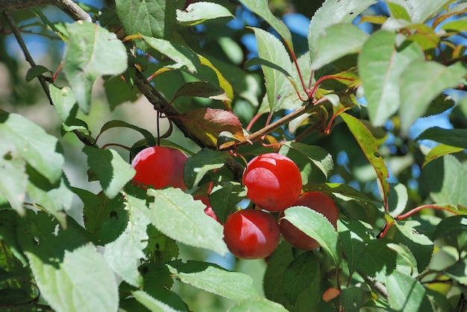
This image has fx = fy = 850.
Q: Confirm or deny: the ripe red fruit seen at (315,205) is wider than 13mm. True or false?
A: True
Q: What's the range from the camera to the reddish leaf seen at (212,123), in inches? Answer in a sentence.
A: Looking through the camera, the reddish leaf seen at (212,123) is about 17.0in away.
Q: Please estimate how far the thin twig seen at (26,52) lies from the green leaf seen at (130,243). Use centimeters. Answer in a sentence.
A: Between the thin twig seen at (26,52) and the green leaf seen at (130,243), the distance is 12.7cm.
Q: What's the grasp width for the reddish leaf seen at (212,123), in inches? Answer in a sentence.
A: The real width of the reddish leaf seen at (212,123) is roughly 0.7in.
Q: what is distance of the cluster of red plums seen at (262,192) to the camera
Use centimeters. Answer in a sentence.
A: Along the camera's viewing axis, the cluster of red plums seen at (262,192) is 42.8cm out.
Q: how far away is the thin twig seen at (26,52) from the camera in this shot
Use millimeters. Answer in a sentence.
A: From where the picture was taken, the thin twig seen at (26,52) is about 441mm away.
